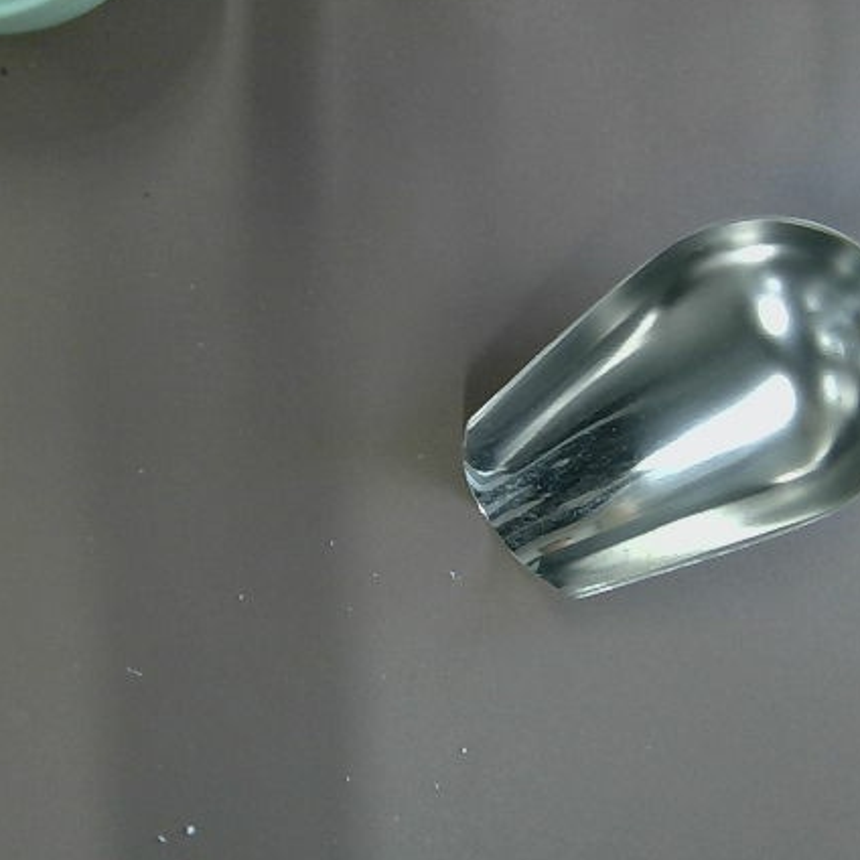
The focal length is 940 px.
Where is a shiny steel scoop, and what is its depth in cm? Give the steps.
Position in the image: (704, 408)
Endpoints: (751, 219), (849, 500)
Span in pixels = √((849 − 751)² + (500 − 219)²) = 298 px
Actual span ≈ 9.1 cm
Depth = focal length × actual span / span in pixels = 940 × 9.1 / 298 = 28.7 cm
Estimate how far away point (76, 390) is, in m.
0.328
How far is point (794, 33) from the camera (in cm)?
31.9
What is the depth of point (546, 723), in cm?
33.0
